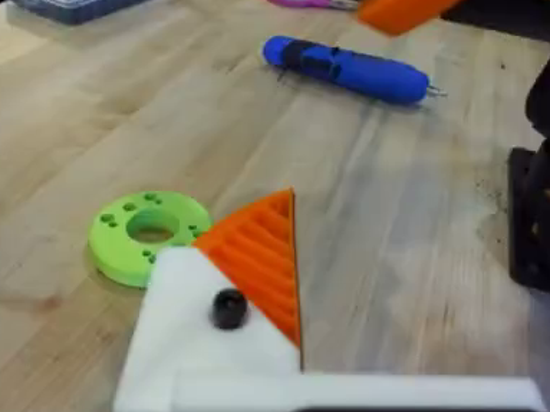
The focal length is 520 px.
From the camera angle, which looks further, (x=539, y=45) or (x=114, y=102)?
(x=539, y=45)

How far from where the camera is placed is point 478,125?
591mm

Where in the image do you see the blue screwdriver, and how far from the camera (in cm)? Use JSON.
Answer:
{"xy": [343, 68], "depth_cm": 60.4}

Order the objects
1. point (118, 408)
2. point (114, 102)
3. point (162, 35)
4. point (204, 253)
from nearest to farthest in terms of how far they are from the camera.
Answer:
point (118, 408) → point (204, 253) → point (114, 102) → point (162, 35)

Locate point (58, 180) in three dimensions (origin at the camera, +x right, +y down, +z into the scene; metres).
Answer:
(-0.183, -0.022, 0.450)

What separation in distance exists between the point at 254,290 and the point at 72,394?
213 millimetres

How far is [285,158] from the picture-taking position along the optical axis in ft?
1.66

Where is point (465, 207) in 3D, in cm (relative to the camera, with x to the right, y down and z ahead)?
(17.3, 0.1, 46.8)

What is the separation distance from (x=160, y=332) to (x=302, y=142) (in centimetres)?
41.5

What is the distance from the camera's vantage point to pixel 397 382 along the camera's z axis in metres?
0.10

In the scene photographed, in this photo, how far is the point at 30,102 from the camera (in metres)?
0.54

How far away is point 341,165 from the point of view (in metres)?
0.50

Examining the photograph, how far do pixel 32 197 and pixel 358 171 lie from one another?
0.28 m

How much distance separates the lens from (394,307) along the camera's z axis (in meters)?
0.37

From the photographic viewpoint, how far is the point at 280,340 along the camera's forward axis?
12.5 cm

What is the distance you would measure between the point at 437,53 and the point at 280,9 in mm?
259

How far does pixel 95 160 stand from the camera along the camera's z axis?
0.48 m

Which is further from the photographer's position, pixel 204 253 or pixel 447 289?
pixel 447 289
